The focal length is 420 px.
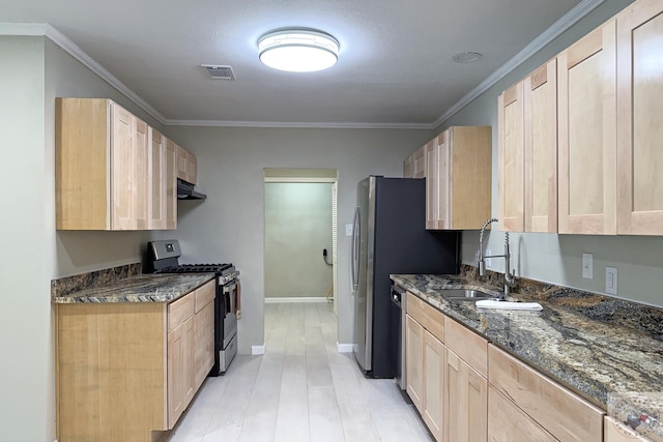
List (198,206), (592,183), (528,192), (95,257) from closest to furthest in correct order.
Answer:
(592,183)
(528,192)
(95,257)
(198,206)

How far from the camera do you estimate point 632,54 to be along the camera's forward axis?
1.38m

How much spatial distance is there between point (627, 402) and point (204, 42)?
2.69m

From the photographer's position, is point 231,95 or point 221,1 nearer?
point 221,1

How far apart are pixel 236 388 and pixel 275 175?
389 centimetres

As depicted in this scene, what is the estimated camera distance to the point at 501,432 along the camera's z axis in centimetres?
167

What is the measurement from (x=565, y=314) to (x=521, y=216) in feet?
1.71

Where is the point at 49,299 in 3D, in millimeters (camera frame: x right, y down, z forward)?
(-1617, 451, 2428)

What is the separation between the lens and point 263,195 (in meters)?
4.68

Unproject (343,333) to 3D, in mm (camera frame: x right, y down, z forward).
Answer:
(131, 1245, 4672)

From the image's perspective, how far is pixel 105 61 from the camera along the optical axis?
2930 mm

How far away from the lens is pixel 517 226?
2.11 meters

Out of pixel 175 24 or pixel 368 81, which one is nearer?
pixel 175 24

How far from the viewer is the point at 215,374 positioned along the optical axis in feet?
12.7

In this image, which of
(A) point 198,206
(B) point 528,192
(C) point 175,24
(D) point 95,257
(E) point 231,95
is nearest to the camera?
(B) point 528,192

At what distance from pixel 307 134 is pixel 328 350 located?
241cm

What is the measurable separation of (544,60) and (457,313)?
1652mm

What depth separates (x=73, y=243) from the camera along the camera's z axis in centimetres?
272

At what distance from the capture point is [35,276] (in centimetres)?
241

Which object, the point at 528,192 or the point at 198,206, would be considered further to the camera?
the point at 198,206

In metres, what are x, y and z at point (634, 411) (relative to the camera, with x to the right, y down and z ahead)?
(0.71, 0.45, 0.99)

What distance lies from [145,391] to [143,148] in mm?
1650

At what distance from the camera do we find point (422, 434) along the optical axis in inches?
110
